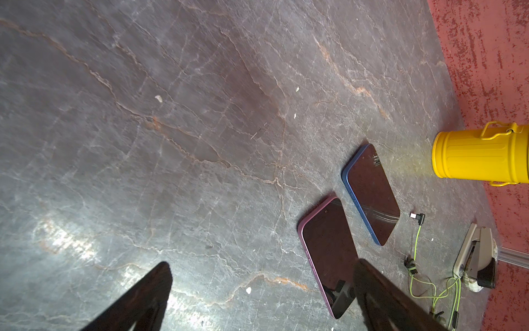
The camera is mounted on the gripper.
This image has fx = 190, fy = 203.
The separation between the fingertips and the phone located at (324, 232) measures 15.4 cm.
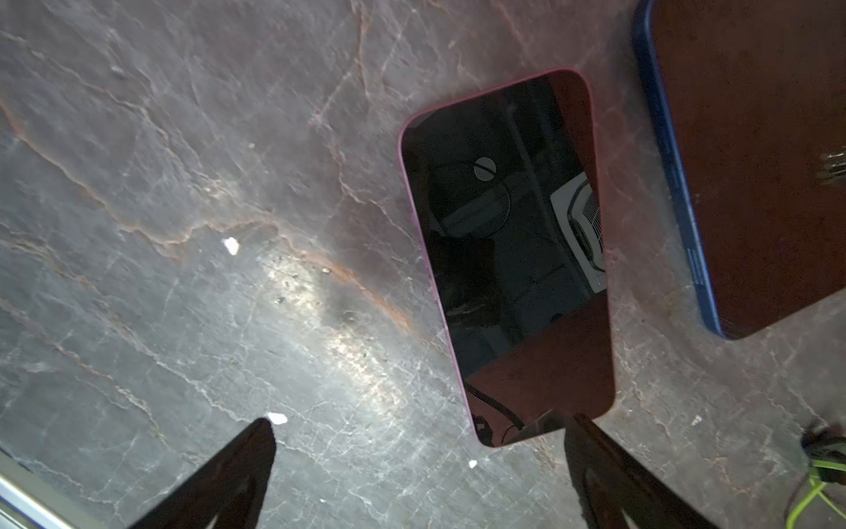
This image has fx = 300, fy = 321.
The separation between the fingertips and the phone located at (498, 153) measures 9.4 cm.
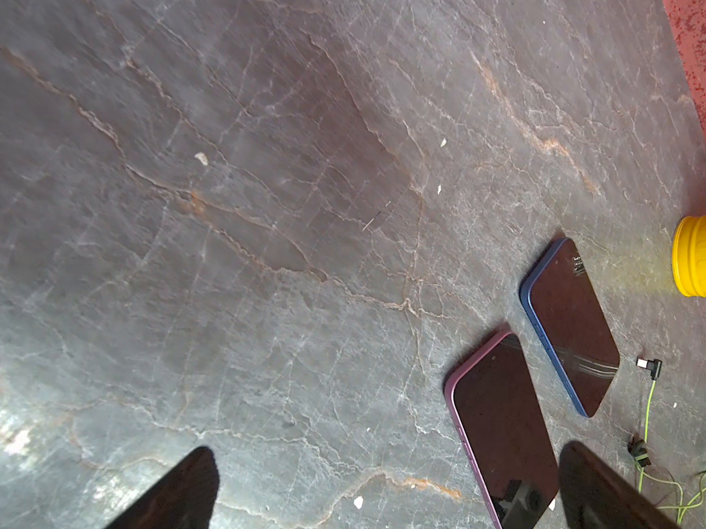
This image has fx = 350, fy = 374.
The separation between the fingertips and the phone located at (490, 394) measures 16.4 cm.
